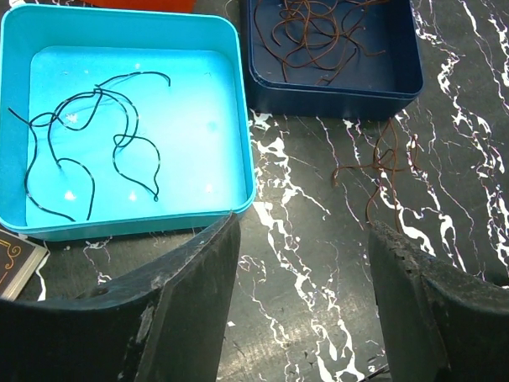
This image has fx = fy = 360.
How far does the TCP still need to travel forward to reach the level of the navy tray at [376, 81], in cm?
29
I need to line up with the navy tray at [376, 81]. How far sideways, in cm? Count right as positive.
9
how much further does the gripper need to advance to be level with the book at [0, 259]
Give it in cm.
5
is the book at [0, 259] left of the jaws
Yes.
